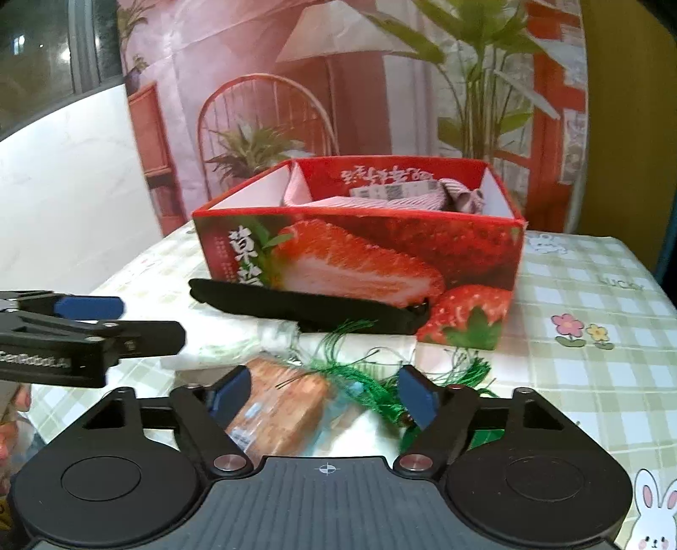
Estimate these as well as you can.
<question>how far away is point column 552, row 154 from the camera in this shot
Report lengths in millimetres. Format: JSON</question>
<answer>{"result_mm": 418}</answer>
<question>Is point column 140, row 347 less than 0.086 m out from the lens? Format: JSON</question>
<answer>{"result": false}</answer>
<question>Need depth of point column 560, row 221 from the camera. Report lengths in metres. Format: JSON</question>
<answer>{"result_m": 0.481}</answer>
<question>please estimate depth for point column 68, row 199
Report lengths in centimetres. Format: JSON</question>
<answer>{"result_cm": 82.3}</answer>
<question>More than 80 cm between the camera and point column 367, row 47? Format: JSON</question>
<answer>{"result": false}</answer>
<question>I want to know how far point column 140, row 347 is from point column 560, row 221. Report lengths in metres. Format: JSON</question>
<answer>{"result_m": 0.677}</answer>
